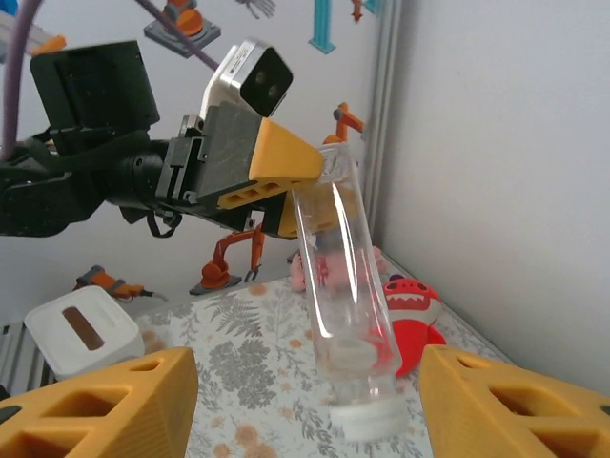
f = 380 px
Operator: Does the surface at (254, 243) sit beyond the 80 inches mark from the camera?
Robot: no
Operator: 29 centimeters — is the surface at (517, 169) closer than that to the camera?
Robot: no
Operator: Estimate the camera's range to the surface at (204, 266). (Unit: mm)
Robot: The estimated depth of the surface at (204, 266) from the camera is 850 millimeters.
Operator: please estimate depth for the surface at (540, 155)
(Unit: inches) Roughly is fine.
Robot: The range from the camera to the surface at (540, 155) is 23 inches.
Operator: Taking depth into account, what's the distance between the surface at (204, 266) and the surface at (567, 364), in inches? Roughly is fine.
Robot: The direct distance between the surface at (204, 266) and the surface at (567, 364) works out to 28 inches.
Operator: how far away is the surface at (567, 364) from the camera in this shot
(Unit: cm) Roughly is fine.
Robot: The surface at (567, 364) lies at roughly 61 centimeters from the camera.
